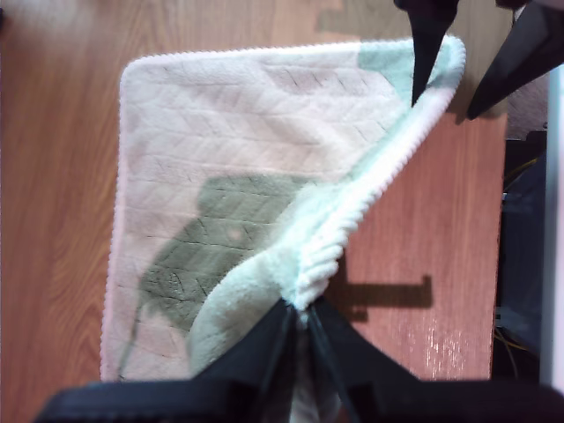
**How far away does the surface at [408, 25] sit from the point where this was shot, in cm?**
29.5

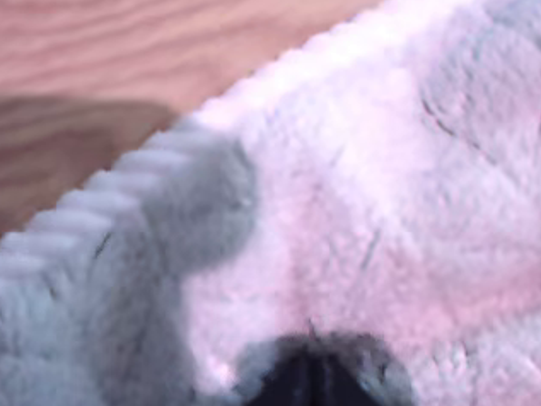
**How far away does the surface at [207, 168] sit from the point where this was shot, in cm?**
13.6

